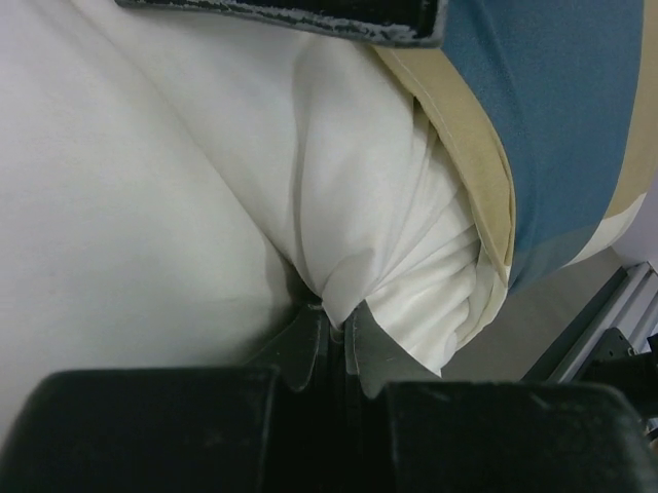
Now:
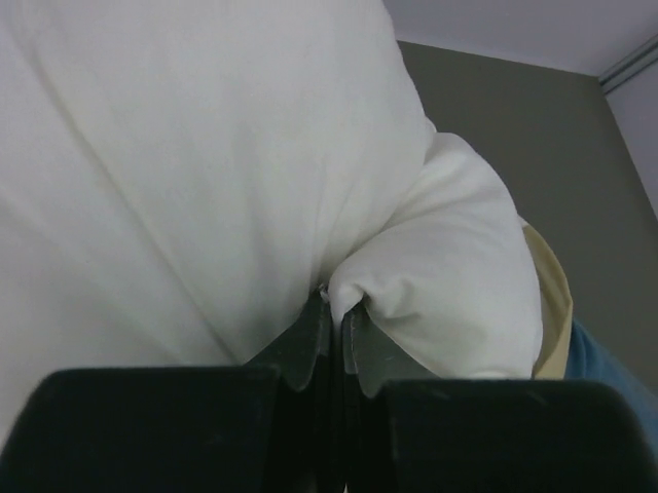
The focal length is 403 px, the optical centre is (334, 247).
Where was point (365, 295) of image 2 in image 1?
moved
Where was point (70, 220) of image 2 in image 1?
out of view
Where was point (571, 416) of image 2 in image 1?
on the gripper
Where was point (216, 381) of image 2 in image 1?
on the gripper
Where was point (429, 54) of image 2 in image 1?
out of view
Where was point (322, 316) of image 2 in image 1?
on the gripper
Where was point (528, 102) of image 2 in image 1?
out of view
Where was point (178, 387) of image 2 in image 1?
on the gripper
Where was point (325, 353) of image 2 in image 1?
on the gripper
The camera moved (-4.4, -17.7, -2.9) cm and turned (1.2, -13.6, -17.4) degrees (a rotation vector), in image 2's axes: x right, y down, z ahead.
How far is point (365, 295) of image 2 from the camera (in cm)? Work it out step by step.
In image 1: it moved, so can't triangulate
Depth by eye ≈ 13.0 cm
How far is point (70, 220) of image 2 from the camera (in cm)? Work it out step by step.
In image 1: out of view, so can't triangulate
Depth by eye ≈ 15.1 cm
